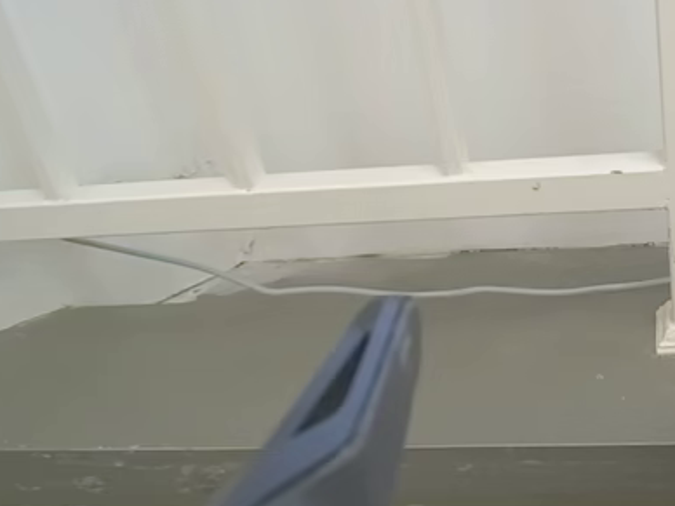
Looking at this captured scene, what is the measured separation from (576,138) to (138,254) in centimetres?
48.8

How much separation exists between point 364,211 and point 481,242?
0.929 ft

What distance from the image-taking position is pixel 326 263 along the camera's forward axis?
1.08m

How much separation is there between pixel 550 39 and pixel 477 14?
0.271 ft

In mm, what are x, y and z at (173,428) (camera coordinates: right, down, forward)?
(-143, 161, 843)

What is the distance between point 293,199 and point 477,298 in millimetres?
233

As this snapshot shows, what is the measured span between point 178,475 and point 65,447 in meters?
0.11

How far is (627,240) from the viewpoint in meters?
0.93

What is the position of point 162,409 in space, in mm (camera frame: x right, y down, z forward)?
(-158, 149, 873)

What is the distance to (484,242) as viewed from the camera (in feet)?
3.33

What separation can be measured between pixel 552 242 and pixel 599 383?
10.82 inches

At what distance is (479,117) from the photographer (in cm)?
96.2

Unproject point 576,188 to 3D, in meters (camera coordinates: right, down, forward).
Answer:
(0.200, -0.054, 0.700)

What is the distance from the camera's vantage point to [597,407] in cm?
70.2

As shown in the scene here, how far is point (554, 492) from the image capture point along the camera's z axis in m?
0.70

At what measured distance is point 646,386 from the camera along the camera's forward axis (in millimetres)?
708

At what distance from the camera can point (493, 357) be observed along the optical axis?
80.6cm

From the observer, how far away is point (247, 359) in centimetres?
91.2
